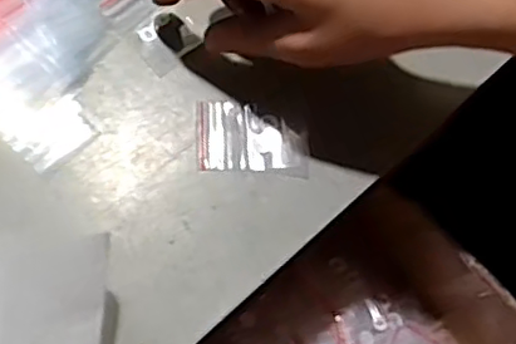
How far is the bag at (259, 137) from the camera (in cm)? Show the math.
Edges: (195, 135), (306, 139)
Actual size ≈ 6.0 cm
Size in the image = sqrt((306 - 195)^2 + (139 - 135)^2) = 111 px
Focal length ≈ 700 px
Depth = focal length * actual size / size in the image = 700 * 6.0 / 111 = 37.8 cm
